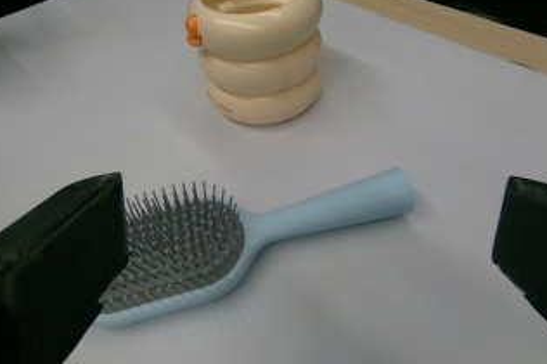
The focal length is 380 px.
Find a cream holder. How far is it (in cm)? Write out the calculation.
Location: (272, 82)
Edge pixels: (194, 45), (321, 45)
Size in pixels = 321 − 194 = 127 px
Physical size ≈ 9.7 cm
Distance = focal length × physical size / size in pixels = 380 × 9.7 / 127 = 29.0 cm
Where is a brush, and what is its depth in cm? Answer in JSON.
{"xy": [196, 238], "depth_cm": 22.8}
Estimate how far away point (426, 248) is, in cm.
23.7
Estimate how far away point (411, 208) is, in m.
0.242
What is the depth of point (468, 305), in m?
0.211
